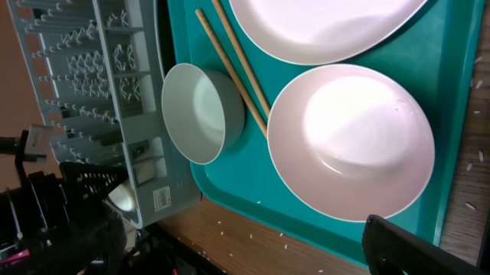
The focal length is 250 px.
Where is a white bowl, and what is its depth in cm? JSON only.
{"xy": [351, 140], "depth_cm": 21.7}
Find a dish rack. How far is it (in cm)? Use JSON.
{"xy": [130, 137], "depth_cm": 31.4}
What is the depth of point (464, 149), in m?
0.169
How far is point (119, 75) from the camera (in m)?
0.294
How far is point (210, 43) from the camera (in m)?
0.304
